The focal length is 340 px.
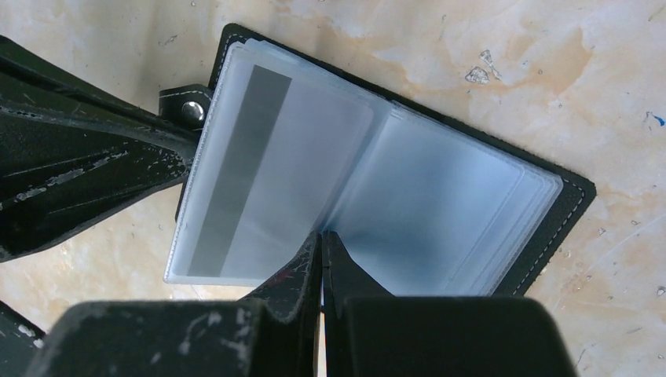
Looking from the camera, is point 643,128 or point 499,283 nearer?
point 643,128

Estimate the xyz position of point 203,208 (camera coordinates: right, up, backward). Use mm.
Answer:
(-48, -7, -126)

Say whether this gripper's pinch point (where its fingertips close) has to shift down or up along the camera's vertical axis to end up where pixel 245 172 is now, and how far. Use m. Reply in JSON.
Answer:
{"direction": "up", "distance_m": 0.027}

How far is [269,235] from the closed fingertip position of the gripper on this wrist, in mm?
24

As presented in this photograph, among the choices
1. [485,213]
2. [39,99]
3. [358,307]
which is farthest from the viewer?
[485,213]

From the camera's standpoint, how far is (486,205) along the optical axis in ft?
0.423

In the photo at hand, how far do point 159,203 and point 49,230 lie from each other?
61mm

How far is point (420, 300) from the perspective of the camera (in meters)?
0.034

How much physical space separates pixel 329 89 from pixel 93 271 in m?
0.199

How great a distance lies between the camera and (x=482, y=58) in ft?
0.400

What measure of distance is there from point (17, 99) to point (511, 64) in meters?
0.158

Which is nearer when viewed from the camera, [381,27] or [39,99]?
[39,99]

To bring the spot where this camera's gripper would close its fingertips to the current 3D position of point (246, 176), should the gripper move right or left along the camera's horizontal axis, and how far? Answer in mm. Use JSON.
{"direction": "left", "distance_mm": 28}

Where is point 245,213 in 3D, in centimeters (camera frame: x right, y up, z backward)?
(-3.4, -0.9, -13.3)

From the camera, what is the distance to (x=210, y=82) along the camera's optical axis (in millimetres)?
155

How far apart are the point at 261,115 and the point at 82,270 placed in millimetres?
189

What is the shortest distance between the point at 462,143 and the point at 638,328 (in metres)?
0.095

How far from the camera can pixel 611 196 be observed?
11.9cm

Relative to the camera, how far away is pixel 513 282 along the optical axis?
5.23 inches

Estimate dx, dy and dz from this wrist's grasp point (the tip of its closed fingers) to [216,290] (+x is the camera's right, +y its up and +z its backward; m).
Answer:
(-0.060, -0.034, -0.037)

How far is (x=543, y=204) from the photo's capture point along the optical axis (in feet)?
0.406

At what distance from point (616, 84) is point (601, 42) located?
0.048 ft

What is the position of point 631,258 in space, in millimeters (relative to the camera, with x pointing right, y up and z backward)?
(107, -25, -121)

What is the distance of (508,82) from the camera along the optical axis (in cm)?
12.1

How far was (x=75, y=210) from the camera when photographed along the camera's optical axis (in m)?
0.131

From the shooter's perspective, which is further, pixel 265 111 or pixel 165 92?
pixel 165 92

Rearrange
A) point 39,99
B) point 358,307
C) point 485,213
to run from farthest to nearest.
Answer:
point 485,213, point 39,99, point 358,307
